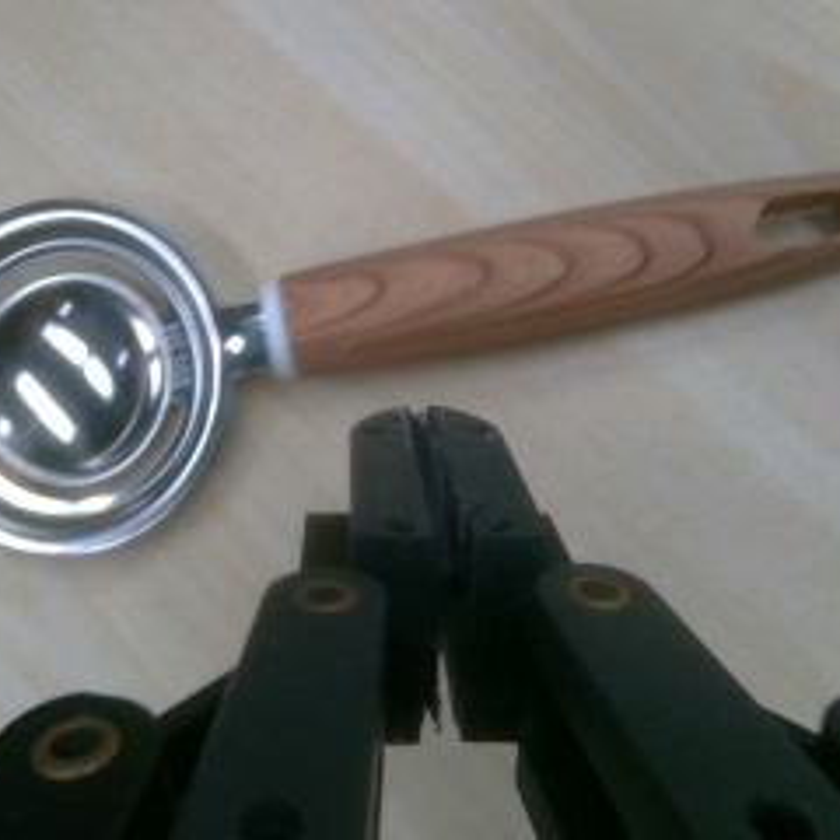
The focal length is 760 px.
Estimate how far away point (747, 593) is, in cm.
14.5
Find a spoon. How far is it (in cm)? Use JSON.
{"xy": [75, 355], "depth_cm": 16.6}
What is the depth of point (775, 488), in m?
0.146
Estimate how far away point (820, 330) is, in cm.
14.6
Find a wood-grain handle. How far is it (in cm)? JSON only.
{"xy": [579, 271], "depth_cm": 14.7}
